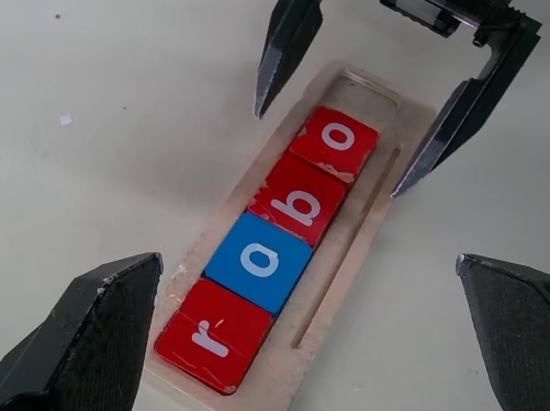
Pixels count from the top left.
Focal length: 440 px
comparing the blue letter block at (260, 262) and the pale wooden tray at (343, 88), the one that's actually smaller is the blue letter block.
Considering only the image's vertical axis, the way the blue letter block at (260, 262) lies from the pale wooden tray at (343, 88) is down.
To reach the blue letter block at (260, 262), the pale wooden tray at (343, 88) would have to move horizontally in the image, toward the left.
